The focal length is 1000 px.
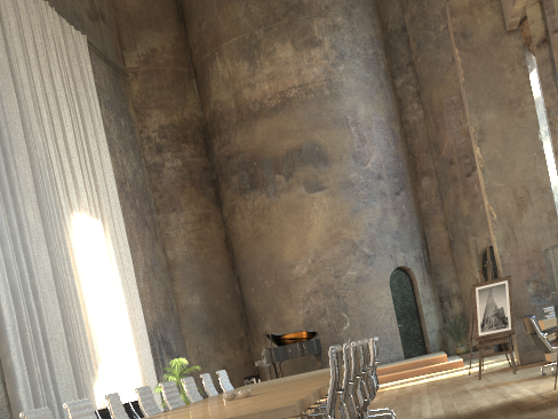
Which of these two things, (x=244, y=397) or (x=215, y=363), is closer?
(x=244, y=397)

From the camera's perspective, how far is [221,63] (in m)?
26.5

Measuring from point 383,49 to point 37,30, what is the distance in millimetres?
10577

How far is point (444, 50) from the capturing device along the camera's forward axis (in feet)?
85.3

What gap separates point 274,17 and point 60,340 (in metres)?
12.3

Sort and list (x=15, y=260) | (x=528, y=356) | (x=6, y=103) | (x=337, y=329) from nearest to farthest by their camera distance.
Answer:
(x=15, y=260) < (x=6, y=103) < (x=528, y=356) < (x=337, y=329)

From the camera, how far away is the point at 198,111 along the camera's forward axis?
27.6 m

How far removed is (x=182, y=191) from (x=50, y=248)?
9780 mm

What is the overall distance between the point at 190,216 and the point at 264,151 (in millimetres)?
2578

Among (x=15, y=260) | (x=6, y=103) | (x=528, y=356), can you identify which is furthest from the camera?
(x=528, y=356)

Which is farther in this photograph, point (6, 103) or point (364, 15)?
point (364, 15)

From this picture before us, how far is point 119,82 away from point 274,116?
12.8 ft

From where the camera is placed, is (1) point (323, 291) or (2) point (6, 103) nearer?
(2) point (6, 103)

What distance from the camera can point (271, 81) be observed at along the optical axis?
2574cm

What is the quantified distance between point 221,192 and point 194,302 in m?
3.16

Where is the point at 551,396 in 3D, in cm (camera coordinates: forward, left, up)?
(1093, -294, -201)

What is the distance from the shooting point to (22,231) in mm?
15681

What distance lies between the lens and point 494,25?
18.6m

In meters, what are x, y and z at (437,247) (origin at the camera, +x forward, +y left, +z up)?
(26.66, -4.07, -1.02)

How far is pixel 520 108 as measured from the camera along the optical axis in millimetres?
18389

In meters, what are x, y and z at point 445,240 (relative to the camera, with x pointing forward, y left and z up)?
(26.65, -4.27, -0.85)

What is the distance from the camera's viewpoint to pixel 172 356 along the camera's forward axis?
23880 mm

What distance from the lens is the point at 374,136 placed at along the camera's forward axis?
25.9m
